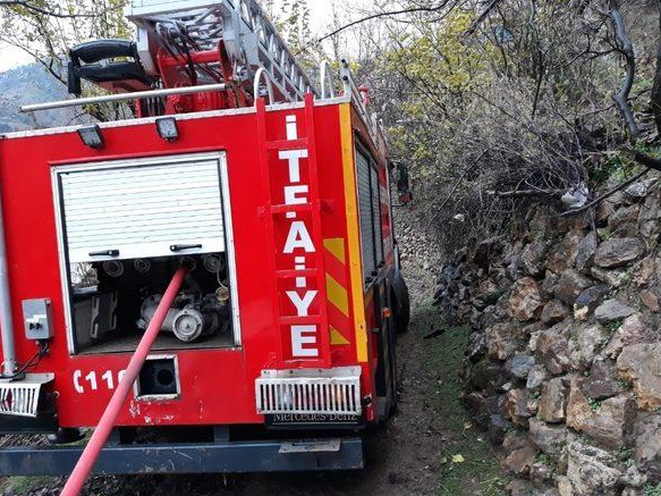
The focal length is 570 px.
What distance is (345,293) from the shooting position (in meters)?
3.29

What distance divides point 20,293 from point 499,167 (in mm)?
4049

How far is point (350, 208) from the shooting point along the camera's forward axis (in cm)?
324

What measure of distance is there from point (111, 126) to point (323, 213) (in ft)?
4.59

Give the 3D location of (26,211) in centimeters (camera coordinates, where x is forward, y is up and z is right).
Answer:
(354, 23, -190)

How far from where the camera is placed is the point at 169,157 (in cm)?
339

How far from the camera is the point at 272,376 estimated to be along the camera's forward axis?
3.33 m

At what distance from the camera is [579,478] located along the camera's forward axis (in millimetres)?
3010

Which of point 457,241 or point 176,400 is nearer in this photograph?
point 176,400

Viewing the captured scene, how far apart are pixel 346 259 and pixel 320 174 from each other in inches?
20.1

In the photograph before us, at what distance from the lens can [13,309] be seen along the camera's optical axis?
3.58m

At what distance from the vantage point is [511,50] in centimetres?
724

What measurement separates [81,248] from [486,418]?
3.22m

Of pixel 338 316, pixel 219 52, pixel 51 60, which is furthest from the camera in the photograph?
pixel 51 60

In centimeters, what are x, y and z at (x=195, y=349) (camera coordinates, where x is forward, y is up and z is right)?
(350, -62, -83)

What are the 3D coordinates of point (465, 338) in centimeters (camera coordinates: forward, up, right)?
(658, -105, 156)

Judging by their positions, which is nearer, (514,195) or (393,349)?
(514,195)

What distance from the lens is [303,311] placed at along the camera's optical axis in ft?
10.7

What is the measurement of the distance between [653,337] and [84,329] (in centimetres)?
345

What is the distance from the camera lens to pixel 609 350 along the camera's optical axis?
10.4 feet

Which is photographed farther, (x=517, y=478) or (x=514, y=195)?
(x=514, y=195)

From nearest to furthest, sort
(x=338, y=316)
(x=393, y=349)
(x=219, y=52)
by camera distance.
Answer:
(x=338, y=316) < (x=219, y=52) < (x=393, y=349)

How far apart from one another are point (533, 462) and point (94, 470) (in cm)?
272
